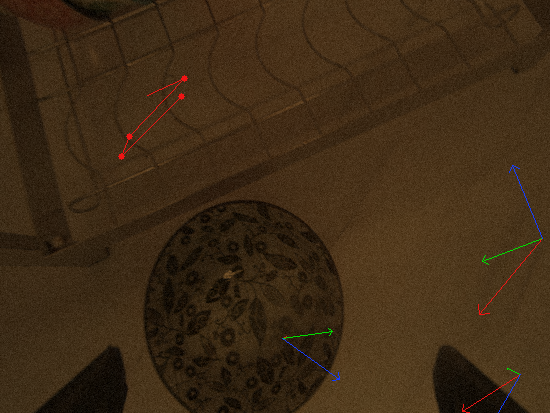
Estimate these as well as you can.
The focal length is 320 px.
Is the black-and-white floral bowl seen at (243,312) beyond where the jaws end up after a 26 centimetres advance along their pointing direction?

no

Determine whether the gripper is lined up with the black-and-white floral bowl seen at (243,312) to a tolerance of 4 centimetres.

no

